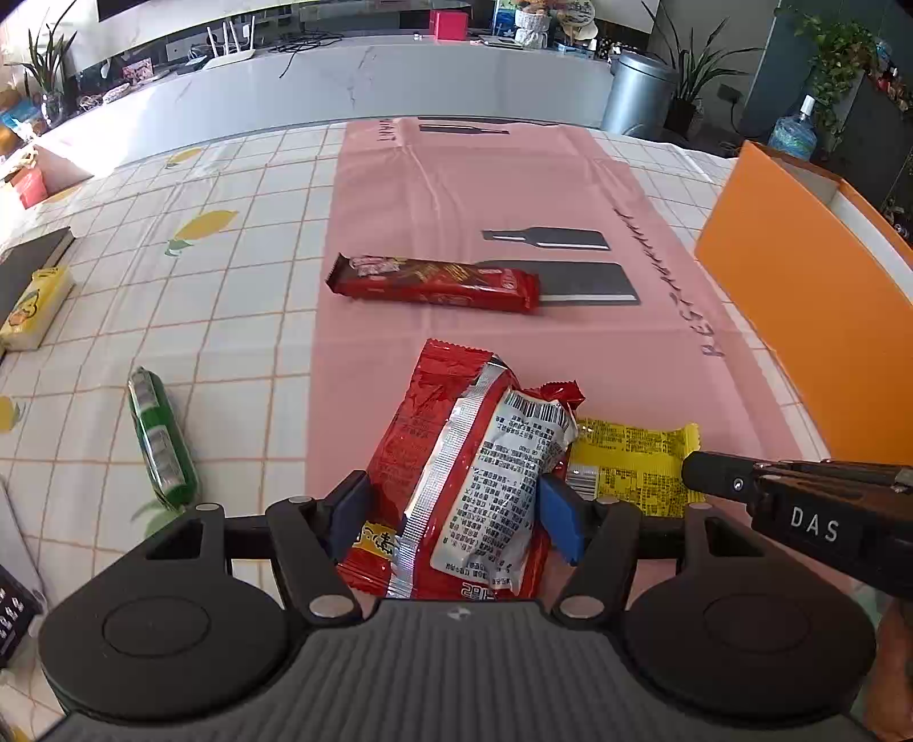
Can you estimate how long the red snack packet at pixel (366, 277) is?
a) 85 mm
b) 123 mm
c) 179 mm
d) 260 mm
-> b) 123 mm
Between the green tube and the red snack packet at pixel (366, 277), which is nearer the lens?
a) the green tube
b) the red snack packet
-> a) the green tube
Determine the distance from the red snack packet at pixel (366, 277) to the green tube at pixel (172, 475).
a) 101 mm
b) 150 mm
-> b) 150 mm
